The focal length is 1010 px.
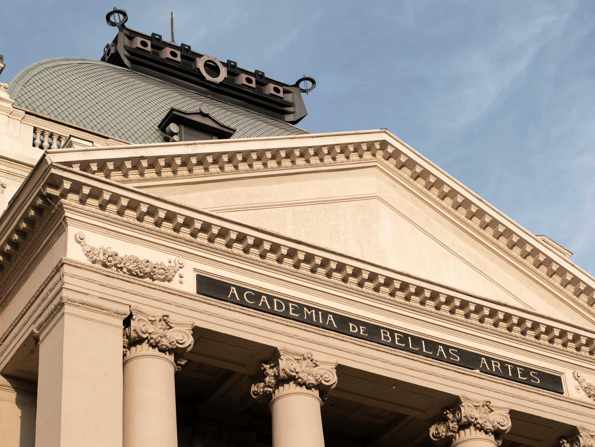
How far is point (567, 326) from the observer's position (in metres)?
28.8

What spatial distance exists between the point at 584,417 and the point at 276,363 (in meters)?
9.65

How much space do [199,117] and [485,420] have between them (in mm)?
12931

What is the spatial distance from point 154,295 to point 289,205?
5.56 m

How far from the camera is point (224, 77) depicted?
42.1 meters

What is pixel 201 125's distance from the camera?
104 ft

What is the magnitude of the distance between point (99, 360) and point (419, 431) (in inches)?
455

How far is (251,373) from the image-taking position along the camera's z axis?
2459 centimetres

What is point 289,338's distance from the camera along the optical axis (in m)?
24.1

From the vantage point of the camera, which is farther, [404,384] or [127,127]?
[127,127]

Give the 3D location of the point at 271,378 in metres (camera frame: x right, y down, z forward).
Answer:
(-0.62, 3.65, 23.89)

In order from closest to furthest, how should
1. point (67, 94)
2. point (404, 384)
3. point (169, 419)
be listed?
1. point (169, 419)
2. point (404, 384)
3. point (67, 94)

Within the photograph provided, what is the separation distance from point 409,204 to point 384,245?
6.97ft

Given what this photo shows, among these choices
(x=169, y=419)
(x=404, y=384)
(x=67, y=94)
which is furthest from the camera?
(x=67, y=94)

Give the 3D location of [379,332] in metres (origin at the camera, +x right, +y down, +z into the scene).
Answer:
(2.09, 2.77, 25.67)

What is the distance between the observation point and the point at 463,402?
1024 inches

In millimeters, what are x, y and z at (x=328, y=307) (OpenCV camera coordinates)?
(767, 2096, 25178)

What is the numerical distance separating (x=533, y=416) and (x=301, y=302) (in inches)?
292

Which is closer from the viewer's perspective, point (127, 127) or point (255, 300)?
point (255, 300)

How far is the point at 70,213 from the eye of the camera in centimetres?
2213

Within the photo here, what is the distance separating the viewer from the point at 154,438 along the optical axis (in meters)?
20.7

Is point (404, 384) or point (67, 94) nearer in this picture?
point (404, 384)

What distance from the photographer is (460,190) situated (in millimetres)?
29646
